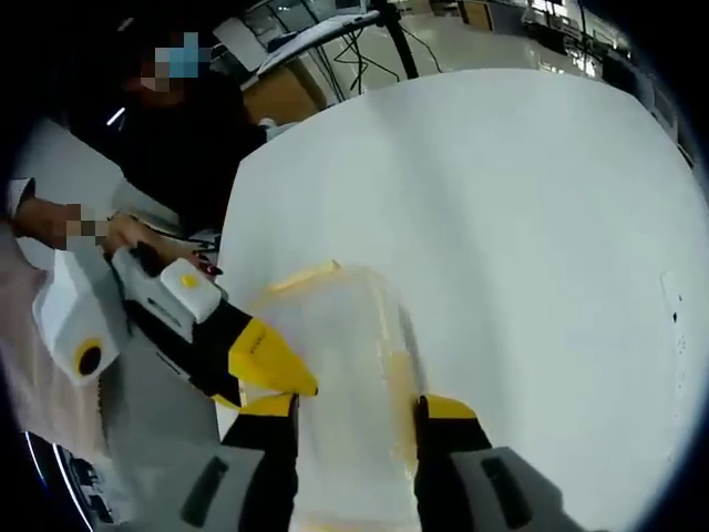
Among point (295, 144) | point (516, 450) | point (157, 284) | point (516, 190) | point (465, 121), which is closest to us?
point (157, 284)

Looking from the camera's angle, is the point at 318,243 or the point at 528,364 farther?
the point at 318,243

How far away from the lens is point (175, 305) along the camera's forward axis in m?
0.09

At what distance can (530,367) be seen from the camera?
0.14 metres

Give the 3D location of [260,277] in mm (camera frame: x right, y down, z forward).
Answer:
(-116, -8, 267)

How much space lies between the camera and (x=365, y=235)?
0.743ft

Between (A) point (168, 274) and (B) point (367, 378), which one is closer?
(A) point (168, 274)

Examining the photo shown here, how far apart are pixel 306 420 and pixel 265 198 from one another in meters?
0.30

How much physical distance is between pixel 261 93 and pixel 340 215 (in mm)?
1543

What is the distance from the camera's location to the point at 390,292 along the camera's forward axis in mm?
199

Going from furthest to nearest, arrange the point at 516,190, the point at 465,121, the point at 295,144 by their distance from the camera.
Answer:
the point at 295,144, the point at 465,121, the point at 516,190

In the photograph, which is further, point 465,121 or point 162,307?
point 465,121

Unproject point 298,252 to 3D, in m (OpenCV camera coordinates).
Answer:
(-0.064, -0.036, 0.254)

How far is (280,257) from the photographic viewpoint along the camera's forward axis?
0.863ft

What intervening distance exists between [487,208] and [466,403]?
0.17 meters

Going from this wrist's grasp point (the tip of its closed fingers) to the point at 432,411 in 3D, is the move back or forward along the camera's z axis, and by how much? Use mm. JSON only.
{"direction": "back", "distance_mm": 51}

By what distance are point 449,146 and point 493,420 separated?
0.918ft

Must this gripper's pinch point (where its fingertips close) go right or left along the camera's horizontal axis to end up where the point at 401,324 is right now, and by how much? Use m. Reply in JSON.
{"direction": "right", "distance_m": 0.026}

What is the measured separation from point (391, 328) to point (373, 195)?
141mm

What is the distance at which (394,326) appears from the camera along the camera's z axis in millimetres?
189

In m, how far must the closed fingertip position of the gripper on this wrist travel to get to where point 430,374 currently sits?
0.06

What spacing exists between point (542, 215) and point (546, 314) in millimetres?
94

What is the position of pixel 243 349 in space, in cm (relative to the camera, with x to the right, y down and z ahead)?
(-5.3, 3.0, 9.7)

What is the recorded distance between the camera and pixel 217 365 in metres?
0.10

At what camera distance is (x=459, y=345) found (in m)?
0.17

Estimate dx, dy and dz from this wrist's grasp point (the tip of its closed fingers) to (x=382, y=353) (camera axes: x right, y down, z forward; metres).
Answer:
(0.011, 0.001, 0.059)

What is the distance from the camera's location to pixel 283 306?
0.23 metres
